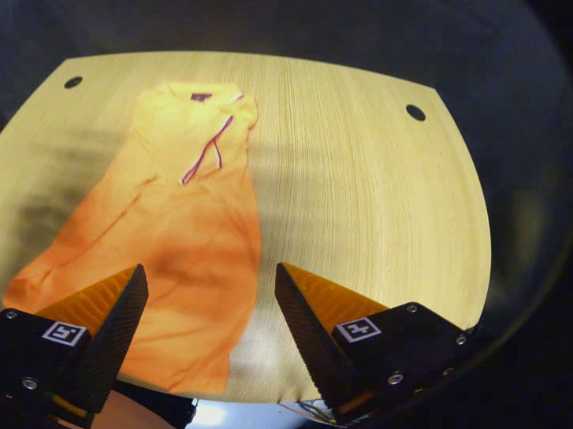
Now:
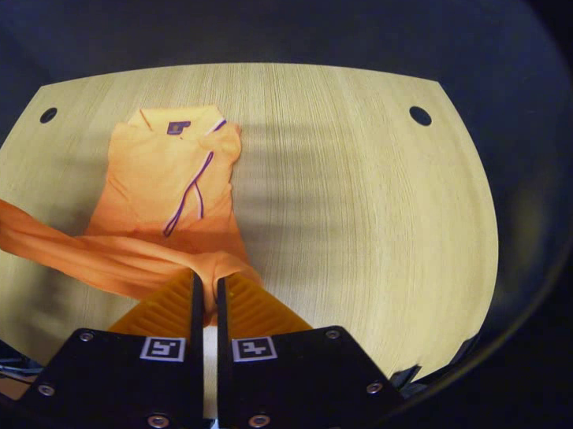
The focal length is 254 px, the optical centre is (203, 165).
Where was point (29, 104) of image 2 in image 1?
[54, 72]
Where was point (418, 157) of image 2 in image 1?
[412, 142]
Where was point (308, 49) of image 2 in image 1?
[319, 48]
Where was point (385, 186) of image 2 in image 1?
[383, 161]
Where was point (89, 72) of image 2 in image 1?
[117, 50]
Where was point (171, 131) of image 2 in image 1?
[194, 99]
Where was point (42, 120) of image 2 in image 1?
[66, 86]
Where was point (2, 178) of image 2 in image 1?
[19, 132]
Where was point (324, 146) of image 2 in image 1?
[329, 123]
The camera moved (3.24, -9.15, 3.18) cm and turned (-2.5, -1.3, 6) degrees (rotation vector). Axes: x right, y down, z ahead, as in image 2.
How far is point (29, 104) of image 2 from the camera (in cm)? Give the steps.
In image 1: (54, 72)
Lens distortion: too large to triangulate
Depth ≈ 60.2 cm
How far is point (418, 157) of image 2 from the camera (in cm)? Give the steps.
In image 1: (412, 142)
Lens distortion: too large to triangulate
Depth ≈ 31.7 cm
